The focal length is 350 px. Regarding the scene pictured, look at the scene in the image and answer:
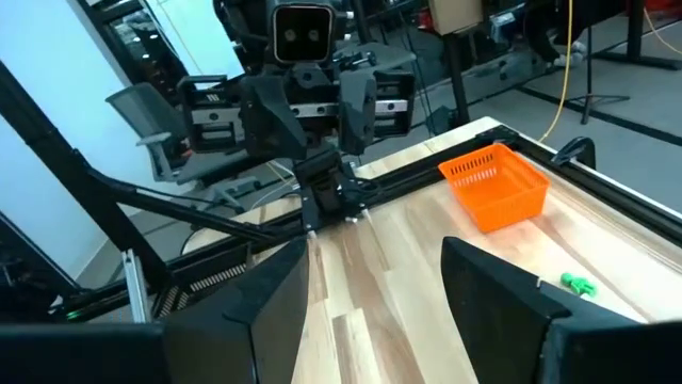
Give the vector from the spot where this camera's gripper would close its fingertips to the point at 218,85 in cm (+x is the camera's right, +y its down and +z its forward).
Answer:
(-10.7, -9.8, 14.9)

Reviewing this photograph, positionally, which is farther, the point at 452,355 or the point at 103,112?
the point at 103,112

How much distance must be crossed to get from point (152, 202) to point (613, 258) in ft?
2.23

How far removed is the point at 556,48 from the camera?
2.63 m

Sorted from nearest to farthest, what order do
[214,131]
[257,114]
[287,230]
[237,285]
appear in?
[237,285]
[257,114]
[214,131]
[287,230]

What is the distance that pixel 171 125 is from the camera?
2.72 m

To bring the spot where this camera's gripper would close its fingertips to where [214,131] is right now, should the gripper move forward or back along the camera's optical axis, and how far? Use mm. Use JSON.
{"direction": "forward", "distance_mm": 159}

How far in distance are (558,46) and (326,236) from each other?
2824 mm

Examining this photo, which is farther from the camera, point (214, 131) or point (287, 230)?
point (287, 230)

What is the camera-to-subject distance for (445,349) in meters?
0.38

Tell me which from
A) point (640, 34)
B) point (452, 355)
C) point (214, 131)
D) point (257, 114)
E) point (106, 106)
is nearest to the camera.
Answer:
point (257, 114)

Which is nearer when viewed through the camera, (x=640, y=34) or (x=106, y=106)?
(x=640, y=34)

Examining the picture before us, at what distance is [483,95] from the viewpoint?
9.923 ft

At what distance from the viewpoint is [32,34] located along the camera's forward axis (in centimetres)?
246.9

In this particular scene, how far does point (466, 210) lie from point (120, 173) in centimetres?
307.9

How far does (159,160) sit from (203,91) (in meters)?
2.64

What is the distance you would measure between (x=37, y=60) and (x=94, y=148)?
0.69 meters

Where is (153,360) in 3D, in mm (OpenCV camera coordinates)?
(-20, 17, 35)

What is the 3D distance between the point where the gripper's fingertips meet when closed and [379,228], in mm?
493

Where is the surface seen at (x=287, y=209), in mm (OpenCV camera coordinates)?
(-134, 40, 766)

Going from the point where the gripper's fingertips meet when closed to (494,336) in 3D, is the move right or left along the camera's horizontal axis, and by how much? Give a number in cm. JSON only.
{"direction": "right", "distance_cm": 2.2}

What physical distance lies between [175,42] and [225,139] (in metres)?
2.92

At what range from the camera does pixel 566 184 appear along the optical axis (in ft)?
1.73

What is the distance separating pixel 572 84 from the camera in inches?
100.99

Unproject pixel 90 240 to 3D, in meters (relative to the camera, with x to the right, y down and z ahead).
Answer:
(-2.140, 0.405, 2.836)

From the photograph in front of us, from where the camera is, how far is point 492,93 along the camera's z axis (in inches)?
118.33

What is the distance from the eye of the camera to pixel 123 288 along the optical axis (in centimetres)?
69.6
